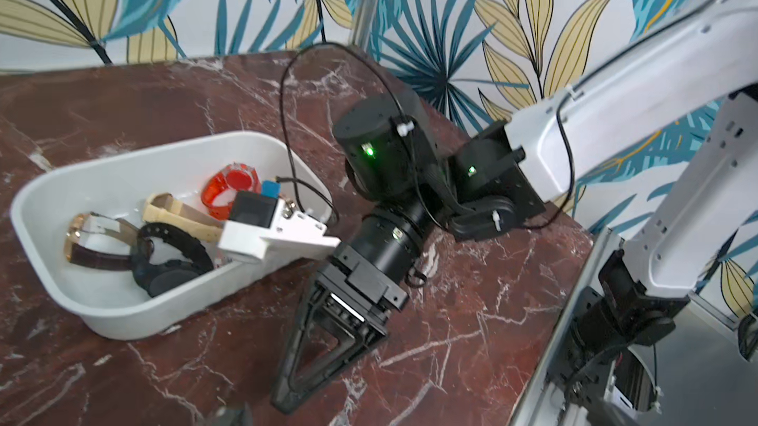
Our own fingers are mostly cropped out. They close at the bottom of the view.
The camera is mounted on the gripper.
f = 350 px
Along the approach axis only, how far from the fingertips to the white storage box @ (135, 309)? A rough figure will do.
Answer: About 14 cm
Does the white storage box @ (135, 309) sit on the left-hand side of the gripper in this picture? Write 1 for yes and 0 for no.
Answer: 1
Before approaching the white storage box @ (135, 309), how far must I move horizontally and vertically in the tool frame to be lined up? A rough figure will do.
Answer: Left 21 cm, down 9 cm
